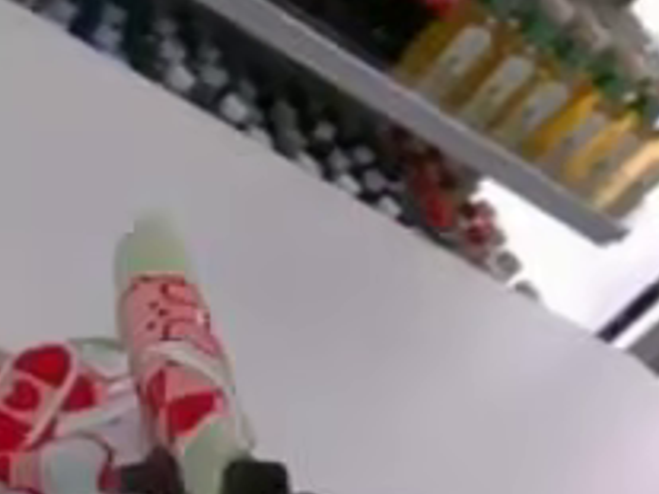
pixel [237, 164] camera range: 59.8 cm
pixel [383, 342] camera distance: 56.4 cm
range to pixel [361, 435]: 47.8 cm
